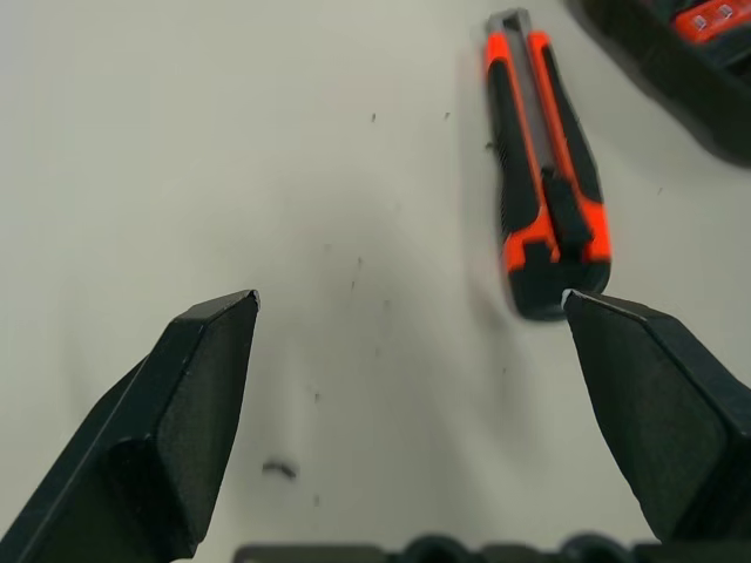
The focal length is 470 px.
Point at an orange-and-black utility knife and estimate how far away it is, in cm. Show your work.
Location: (554, 223)
Opposite edges: (502, 166), (592, 159)
Size in the image = √((592 − 502)² + (166 − 159)²) = 90 px
Physical size ≈ 3.4 cm
Distance from the camera = focal length × physical size / size in the image = 470 × 3.4 / 90 = 17.8 cm
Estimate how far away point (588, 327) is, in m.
0.095
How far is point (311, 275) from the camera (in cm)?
17.7
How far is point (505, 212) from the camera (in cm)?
17.3
